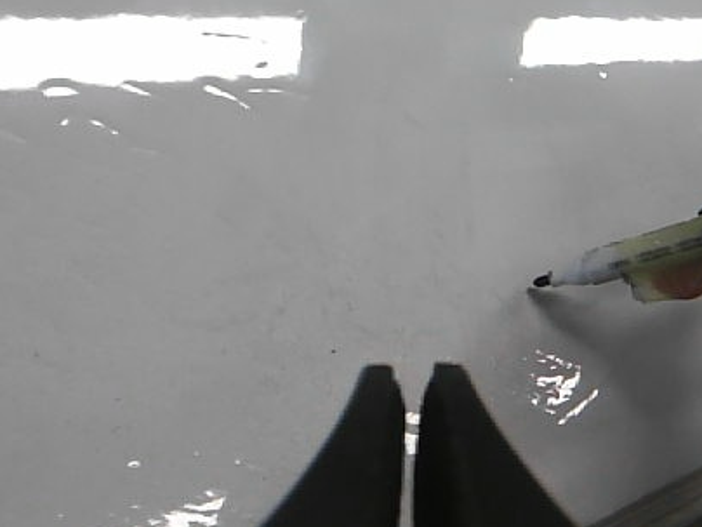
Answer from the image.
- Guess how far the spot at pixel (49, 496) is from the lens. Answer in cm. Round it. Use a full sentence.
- From where the picture was taken, the spot at pixel (49, 496) is about 26 cm away.
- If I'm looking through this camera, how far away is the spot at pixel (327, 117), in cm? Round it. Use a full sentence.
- The range from the camera to the spot at pixel (327, 117) is 34 cm.
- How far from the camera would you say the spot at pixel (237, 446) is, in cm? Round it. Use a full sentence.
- The range from the camera to the spot at pixel (237, 446) is 29 cm.
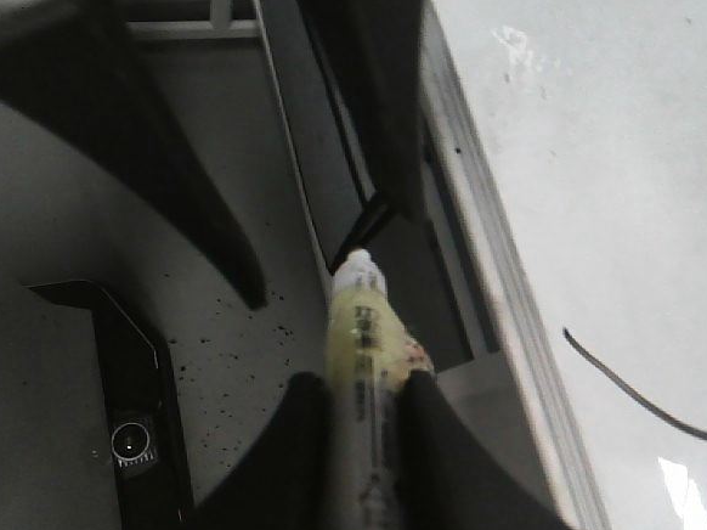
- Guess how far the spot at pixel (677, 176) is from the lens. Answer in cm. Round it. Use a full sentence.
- From where the picture was taken, the spot at pixel (677, 176) is about 24 cm away.
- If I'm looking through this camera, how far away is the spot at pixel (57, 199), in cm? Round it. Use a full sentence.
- The range from the camera to the spot at pixel (57, 199) is 119 cm.
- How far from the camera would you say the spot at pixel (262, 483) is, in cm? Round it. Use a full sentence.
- The range from the camera to the spot at pixel (262, 483) is 8 cm.
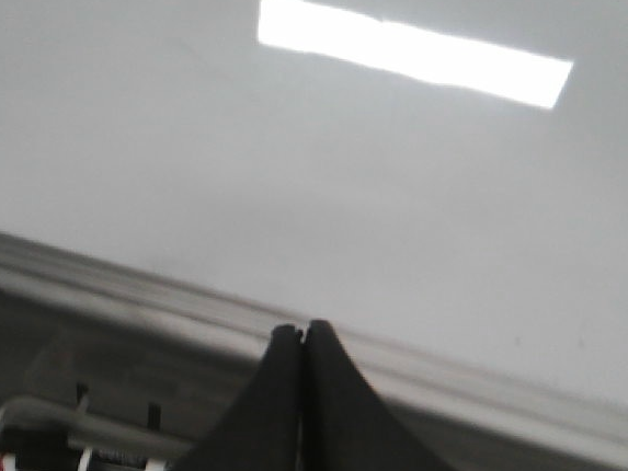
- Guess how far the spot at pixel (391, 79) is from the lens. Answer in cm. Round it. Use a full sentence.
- From where the picture was taken, the spot at pixel (391, 79) is about 21 cm away.
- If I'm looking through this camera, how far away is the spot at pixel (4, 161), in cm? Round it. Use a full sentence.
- The range from the camera to the spot at pixel (4, 161) is 20 cm.
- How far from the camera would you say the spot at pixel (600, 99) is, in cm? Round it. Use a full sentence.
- The range from the camera to the spot at pixel (600, 99) is 21 cm.
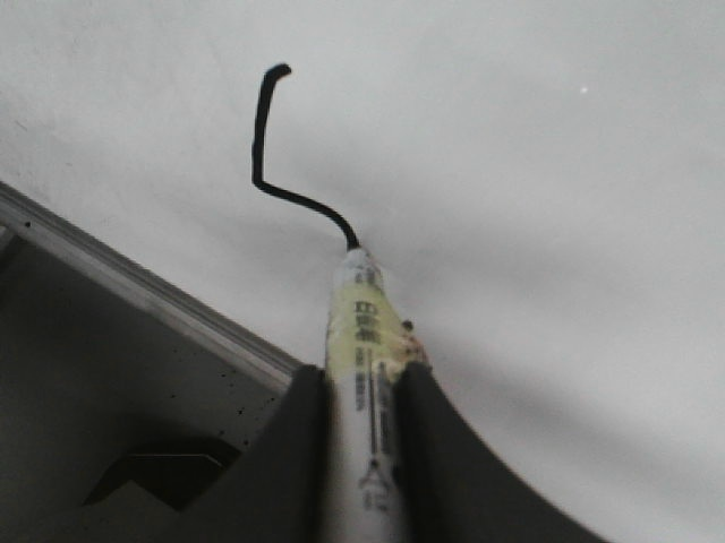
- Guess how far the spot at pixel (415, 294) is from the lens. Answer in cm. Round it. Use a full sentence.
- From where the picture was taken, the spot at pixel (415, 294) is about 19 cm away.
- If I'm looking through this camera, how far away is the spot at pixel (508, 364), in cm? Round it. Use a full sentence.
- The range from the camera to the spot at pixel (508, 364) is 19 cm.
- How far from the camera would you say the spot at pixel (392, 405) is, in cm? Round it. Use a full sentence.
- The range from the camera to the spot at pixel (392, 405) is 10 cm.
